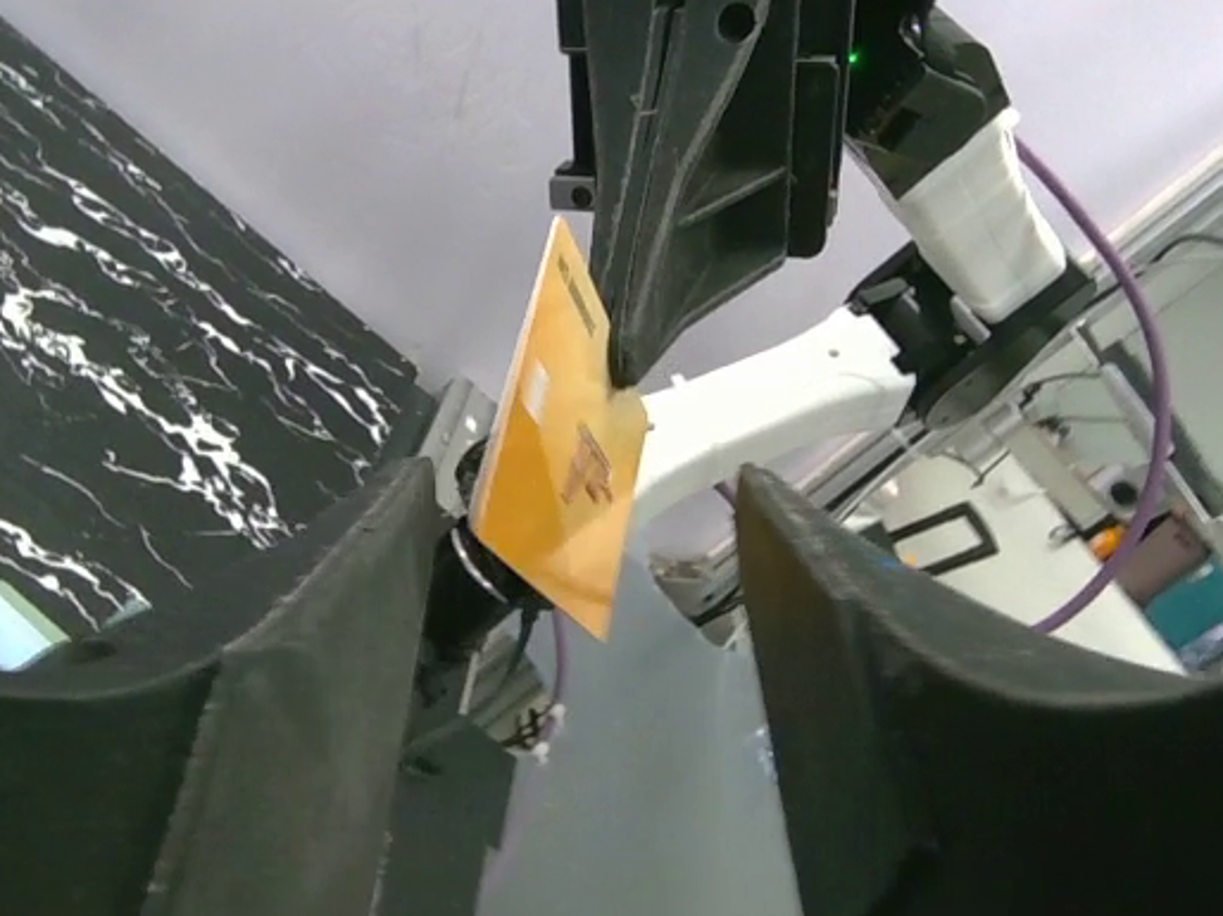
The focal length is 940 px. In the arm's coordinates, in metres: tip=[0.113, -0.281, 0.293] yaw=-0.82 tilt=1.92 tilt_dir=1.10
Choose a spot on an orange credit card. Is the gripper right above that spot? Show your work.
Orange credit card: at (550, 510)
Spot straight below the gripper: (543, 523)
Error right in the image ≈ 0.001 m
Error up in the image ≈ 0.006 m
Image right, in the arm's axes = (cos(yaw), sin(yaw)) = (cos(-0.82), sin(-0.82)) = (0.682, -0.731)
Image up, in the arm's axes = (-sin(yaw), cos(yaw)) = (0.731, 0.682)
Move = error right * image right + error up * image up = 0.001 * (0.682, -0.731) + 0.006 * (0.731, 0.682) = (0.005, 0.003) m
Goal = tip + move = (0.113, -0.281) + (0.005, 0.003) = (0.118, -0.278) m
Length of the move = sqrt(0.005^2 + 0.003^2) = 0.006 m
Lined up (within 0.02 m)? 0.006 < 0.02, so yes
